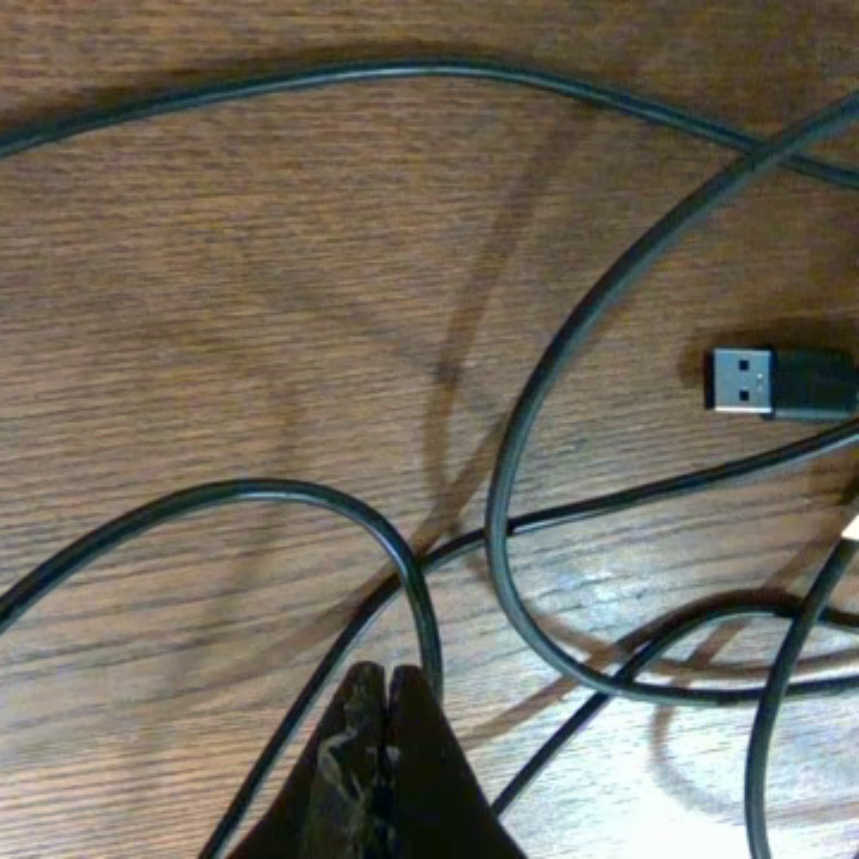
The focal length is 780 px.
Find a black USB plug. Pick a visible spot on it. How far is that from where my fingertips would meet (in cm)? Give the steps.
Where the fingertips would meet: pixel (394, 705), depth ≈ 9.5 cm
Black USB plug: pixel (774, 382), depth ≈ 15.3 cm
Ahead = object depth - fingertip depth = 15.3 - 9.5 = 5.8 cm
Right of the fingertips ≈ 7.5 cm
Down from the fingertips ≈ -4.3 cm
Total distance = √(ahead² + right² + down²) = √(5.8² + 7.5² + (-4.3)²) = 10.4 cm
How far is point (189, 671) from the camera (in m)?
0.15
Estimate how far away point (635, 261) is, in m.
0.14
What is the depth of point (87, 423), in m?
0.13
